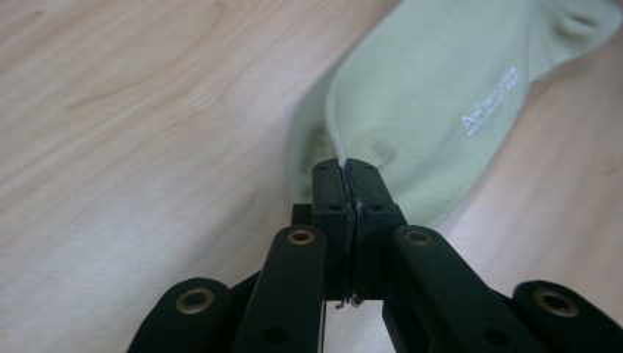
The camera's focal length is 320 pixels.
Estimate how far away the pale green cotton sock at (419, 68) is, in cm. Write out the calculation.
True size ≈ 9.0 cm
Edges: (375, 28), (501, 143)
Size in pixels = √((501 − 375)² + (143 − 28)²) = 171 px
Distance = focal length × true size ÷ size in pixels = 320 × 9.0 ÷ 171 = 16.8 cm
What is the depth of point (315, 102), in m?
0.169
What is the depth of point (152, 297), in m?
0.133
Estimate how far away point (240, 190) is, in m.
0.150
